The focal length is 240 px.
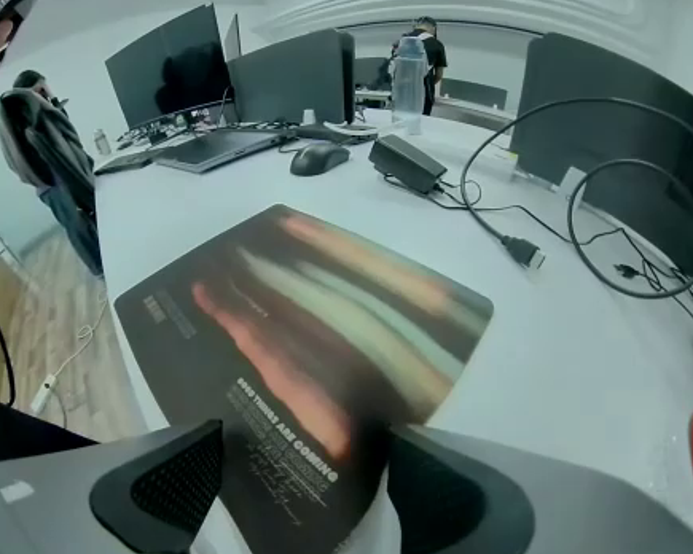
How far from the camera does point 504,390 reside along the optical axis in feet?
0.39

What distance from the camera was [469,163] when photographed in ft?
1.01

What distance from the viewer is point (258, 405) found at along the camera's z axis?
104mm

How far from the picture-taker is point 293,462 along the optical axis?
0.284ft

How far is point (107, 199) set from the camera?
0.36m

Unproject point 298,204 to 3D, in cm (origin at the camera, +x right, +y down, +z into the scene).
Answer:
(-5.3, -8.4, 27.0)

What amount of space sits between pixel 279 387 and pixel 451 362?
9.8cm

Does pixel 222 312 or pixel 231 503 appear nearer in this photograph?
pixel 231 503

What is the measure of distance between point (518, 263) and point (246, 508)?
10.48 inches

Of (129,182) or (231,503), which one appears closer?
(231,503)

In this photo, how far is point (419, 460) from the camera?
3.08 inches

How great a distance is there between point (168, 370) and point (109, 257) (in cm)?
20.9

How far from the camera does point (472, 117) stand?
99.64 inches

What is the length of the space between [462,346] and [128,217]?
1.459 feet

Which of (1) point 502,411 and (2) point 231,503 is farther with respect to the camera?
(1) point 502,411

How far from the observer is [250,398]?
0.348 feet

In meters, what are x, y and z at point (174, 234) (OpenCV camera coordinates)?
(-0.189, -0.053, 0.226)

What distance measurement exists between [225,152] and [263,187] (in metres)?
0.20

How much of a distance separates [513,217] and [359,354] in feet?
0.89

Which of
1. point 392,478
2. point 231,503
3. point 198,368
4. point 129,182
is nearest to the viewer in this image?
point 231,503

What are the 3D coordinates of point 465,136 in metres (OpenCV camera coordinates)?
(0.362, -0.418, 0.655)

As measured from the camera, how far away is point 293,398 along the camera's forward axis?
0.357 ft

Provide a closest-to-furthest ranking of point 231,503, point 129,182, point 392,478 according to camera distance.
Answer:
1. point 231,503
2. point 392,478
3. point 129,182
